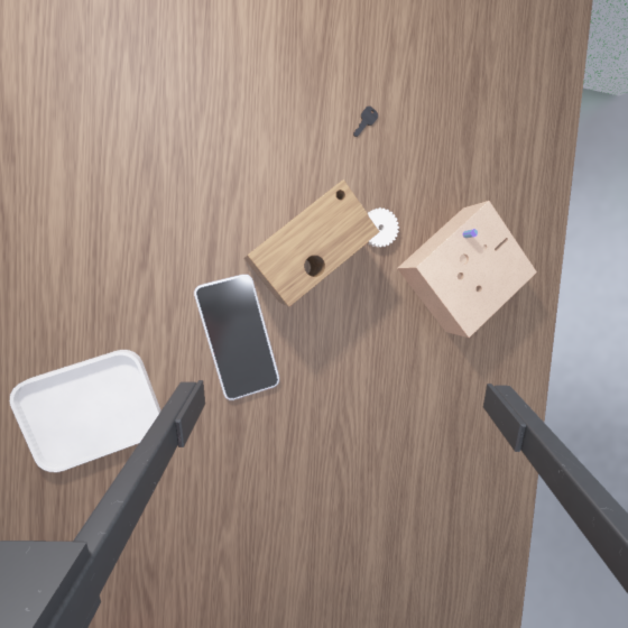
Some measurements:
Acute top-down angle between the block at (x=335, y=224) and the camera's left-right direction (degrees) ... 38
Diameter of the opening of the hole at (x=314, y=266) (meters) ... 0.024
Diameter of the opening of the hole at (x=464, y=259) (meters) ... 0.013
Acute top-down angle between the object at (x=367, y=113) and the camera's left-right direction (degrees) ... 52
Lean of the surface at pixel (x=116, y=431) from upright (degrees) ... 90
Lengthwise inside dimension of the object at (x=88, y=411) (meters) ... 0.130
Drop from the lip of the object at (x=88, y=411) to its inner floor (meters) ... 0.011
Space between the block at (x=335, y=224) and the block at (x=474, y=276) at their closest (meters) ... 0.067
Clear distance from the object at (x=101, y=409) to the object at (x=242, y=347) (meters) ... 0.076
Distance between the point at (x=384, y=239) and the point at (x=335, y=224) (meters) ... 0.103
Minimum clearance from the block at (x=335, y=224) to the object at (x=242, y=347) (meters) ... 0.008
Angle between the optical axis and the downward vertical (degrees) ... 14
